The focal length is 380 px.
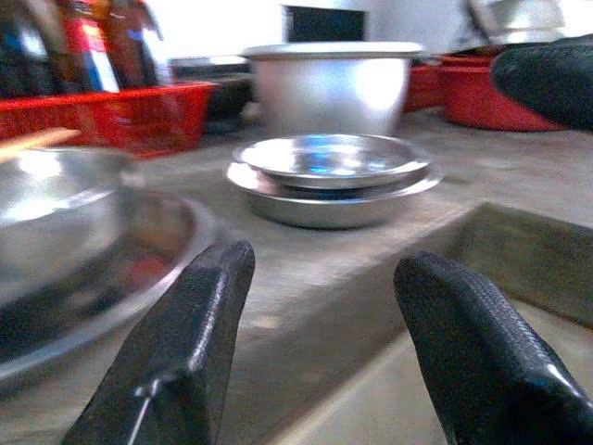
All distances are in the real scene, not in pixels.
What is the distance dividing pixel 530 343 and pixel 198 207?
8.24 inches

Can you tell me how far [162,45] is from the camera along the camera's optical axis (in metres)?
0.473

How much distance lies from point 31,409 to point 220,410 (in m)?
0.117

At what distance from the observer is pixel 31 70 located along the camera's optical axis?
41.6 cm

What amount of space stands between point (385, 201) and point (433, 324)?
187 millimetres

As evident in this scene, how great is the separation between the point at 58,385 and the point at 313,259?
0.145 metres

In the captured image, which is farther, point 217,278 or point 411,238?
point 411,238

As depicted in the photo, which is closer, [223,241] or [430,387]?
[430,387]

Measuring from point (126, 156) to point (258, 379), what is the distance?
139 mm

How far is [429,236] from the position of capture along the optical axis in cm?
27.9

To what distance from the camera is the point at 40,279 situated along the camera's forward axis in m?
0.137

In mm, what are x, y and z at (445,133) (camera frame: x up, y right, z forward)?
(142, 233, 595)

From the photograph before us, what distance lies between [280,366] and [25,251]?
0.131m

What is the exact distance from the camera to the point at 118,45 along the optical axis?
0.454m

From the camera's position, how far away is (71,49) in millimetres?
429

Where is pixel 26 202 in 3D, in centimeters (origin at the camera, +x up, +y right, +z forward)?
(1.1, -15.7, 21.6)

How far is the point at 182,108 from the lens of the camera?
19.16 inches

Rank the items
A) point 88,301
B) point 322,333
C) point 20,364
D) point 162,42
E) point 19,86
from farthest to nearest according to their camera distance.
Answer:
point 162,42 → point 19,86 → point 322,333 → point 88,301 → point 20,364

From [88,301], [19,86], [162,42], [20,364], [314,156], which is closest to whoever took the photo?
[20,364]

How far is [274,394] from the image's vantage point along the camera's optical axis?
20.8 cm

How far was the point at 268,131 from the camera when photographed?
0.538 meters

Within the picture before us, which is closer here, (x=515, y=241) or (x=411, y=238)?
(x=411, y=238)

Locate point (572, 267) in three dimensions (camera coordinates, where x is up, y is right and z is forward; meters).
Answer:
(-0.035, 0.213, 0.289)
